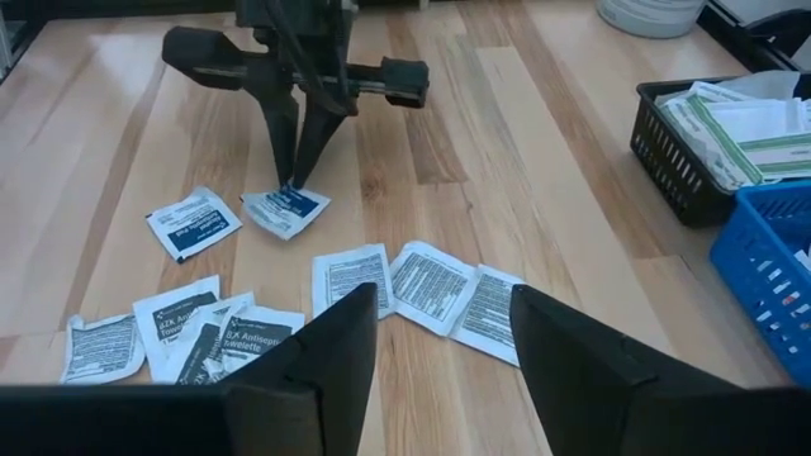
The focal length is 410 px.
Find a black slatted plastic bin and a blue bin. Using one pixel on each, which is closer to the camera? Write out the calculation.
Black slatted plastic bin: pixel (702, 203), depth ≈ 26.9 cm
Blue bin: pixel (767, 229), depth ≈ 22.3 cm
Comparison: 22.3 < 26.9
Closer to the camera: blue bin
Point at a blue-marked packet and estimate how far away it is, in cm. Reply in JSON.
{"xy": [193, 223], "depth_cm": 28.7}
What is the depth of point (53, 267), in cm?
26.4
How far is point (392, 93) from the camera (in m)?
0.294
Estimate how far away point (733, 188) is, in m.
0.255
